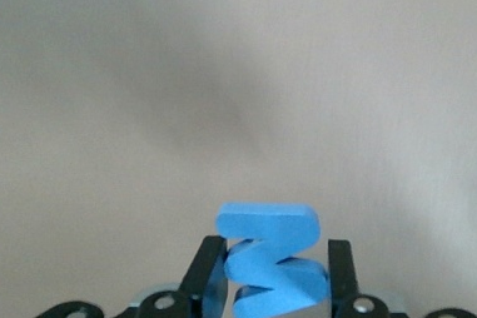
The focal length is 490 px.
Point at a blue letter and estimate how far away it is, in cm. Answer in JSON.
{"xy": [267, 262], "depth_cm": 14.7}
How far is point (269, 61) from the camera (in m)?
0.25
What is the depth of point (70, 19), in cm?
24.3
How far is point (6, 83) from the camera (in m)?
0.24
